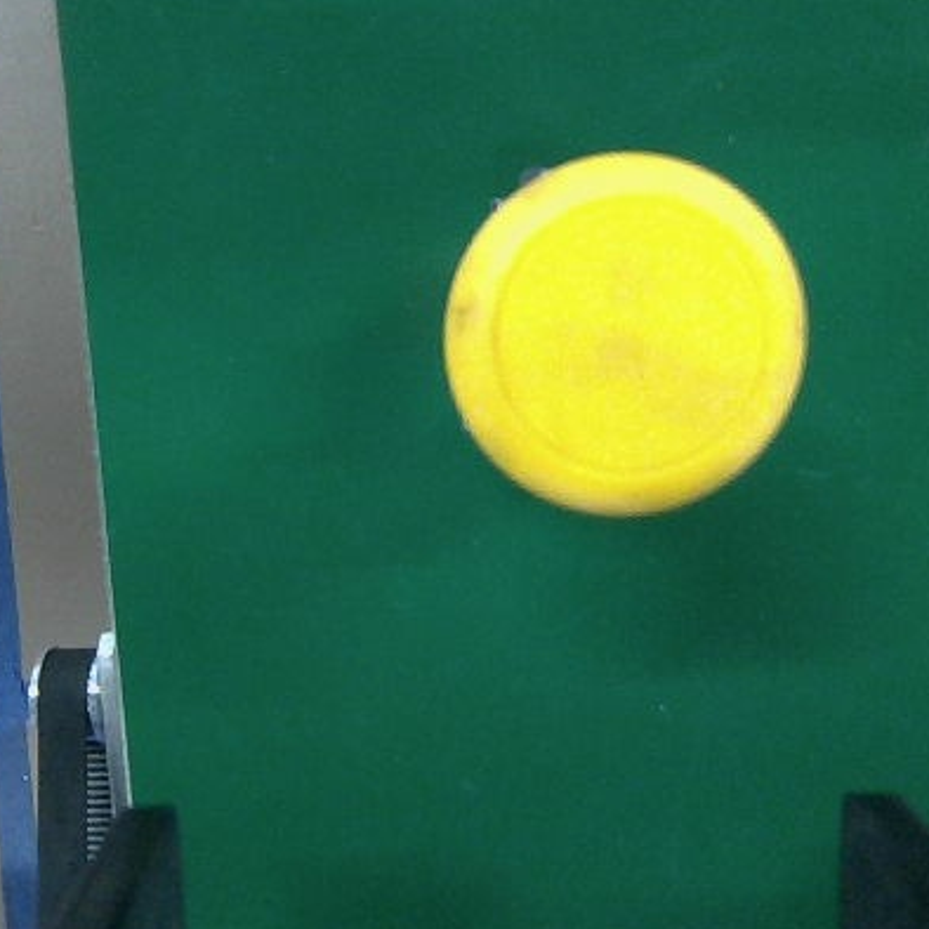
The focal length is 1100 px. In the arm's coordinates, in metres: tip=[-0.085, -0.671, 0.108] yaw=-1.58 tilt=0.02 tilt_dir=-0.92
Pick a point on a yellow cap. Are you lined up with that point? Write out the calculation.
Yellow cap: at (626, 328)
Going straight down, the gripper lands at: (484, 733)
Gap right in the picture ≈ 0.017 m
Gap up in the picture ≈ 0.072 m
Picture right, in the arm's axes = (cos(yaw), sin(yaw)) = (cos(-1.58), sin(-1.58)) = (-0.009, -1.000)
Picture up, in the arm's axes = (-sin(yaw), cos(yaw)) = (1.000, -0.009)
Move = gap right × picture right + gap up × picture up = 0.017 × (-0.009, -1.000) + 0.072 × (1.000, -0.009) = (0.072, -0.018) m
Target = tip + move = (-0.085, -0.671) + (0.072, -0.018) = (-0.013, -0.689) m
Distance to move = √(0.072² + (-0.018)²) = 0.074 m
Lined up (within 0.02 m)? 0.074 ≥ 0.02, so no
